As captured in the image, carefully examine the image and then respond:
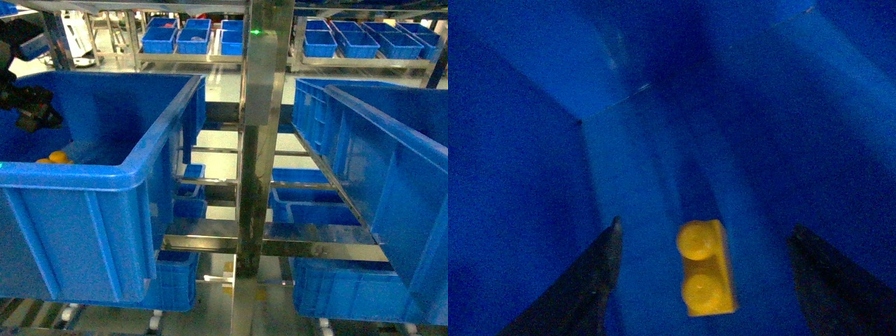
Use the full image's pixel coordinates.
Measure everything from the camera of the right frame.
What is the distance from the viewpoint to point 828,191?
23.5 centimetres

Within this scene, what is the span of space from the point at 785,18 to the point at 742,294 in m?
0.28

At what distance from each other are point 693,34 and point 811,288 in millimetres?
284

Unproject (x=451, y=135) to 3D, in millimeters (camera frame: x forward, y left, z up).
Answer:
(193, 156, 27)

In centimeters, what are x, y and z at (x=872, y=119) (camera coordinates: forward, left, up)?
(24.7, -16.6, 4.7)

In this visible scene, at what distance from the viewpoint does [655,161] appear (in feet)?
0.98

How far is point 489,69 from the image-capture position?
254 millimetres

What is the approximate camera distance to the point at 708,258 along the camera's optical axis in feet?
0.65

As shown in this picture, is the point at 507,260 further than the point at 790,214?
No

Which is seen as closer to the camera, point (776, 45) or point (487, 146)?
point (487, 146)

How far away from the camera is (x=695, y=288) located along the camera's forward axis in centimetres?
19.0

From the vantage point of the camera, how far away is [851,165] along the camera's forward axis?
23.7cm

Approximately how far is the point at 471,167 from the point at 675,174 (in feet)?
0.54

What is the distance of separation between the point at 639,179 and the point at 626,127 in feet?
0.23

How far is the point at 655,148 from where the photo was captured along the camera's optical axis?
0.996 feet

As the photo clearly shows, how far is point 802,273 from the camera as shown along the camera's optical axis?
0.301ft

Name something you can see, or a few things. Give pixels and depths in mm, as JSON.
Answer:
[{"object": "orange-yellow two-stud block", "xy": [706, 267], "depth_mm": 196}]

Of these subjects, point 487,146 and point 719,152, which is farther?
point 719,152
